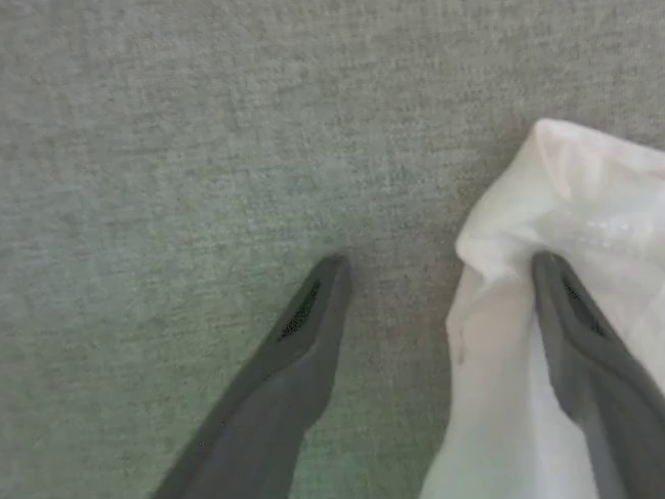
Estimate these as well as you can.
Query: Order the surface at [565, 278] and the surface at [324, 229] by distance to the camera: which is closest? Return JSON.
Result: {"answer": "surface at [565, 278]"}
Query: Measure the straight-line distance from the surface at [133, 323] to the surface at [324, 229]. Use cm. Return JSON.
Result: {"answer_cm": 5.2}
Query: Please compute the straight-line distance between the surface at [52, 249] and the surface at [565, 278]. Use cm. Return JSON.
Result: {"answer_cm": 11.6}
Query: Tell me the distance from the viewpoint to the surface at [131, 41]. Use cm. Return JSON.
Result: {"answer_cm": 11.6}
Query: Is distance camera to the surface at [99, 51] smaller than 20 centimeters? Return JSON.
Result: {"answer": true}
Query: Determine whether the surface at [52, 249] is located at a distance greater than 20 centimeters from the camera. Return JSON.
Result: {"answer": false}
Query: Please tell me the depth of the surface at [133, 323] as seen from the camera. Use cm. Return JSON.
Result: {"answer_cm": 13.0}
